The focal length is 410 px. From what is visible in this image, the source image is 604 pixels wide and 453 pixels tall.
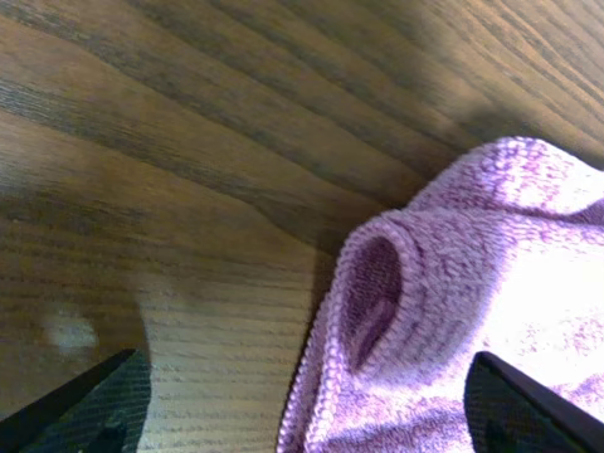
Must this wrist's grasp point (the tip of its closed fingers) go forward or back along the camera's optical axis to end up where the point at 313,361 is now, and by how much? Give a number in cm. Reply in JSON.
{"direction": "forward", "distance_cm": 2.1}

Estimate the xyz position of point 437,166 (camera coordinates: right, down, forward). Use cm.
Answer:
(4.4, -1.9, 13.3)

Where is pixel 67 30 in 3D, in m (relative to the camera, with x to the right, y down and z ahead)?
(-0.046, -0.039, 0.080)

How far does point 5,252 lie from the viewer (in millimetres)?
82

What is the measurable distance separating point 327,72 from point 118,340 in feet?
0.28

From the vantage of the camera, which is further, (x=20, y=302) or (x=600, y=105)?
(x=600, y=105)

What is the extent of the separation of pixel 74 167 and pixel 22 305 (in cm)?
3.1

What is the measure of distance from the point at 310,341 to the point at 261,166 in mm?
53

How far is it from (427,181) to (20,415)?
0.384ft

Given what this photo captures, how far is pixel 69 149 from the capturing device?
0.276 feet

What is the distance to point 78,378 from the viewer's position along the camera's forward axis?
7.6 cm

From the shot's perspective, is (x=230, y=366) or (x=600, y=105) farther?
(x=600, y=105)

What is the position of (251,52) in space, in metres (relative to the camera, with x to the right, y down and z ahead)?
(-0.012, -0.042, 0.098)

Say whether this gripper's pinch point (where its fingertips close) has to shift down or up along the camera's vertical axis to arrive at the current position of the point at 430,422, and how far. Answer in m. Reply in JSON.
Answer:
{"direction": "down", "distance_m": 0.033}

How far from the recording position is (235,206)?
0.10 meters

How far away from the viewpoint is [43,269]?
86 millimetres

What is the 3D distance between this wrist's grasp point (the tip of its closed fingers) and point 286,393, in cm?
3.1

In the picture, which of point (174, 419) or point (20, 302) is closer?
point (20, 302)

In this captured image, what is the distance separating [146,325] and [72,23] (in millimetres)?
67

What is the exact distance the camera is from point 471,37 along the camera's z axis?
0.13 m

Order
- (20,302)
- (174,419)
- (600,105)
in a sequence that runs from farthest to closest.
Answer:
(600,105) > (174,419) > (20,302)

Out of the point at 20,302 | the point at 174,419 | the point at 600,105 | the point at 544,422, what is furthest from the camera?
the point at 600,105

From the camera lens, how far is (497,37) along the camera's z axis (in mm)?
135

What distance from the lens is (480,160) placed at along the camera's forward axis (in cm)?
12.3

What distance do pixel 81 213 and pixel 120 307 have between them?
0.077 feet

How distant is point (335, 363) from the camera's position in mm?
110

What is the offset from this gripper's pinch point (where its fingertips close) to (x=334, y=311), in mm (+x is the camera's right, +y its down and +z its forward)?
(9, -12, 13)
